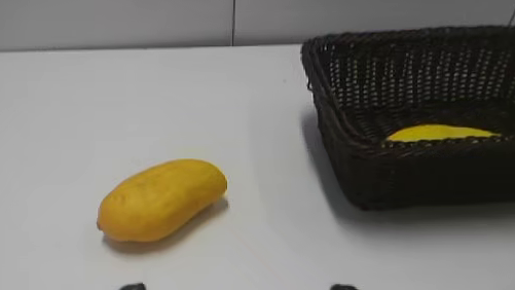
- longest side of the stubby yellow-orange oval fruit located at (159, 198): 5 inches
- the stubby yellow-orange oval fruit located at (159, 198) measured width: 2 inches
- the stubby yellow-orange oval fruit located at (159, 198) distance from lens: 16 inches
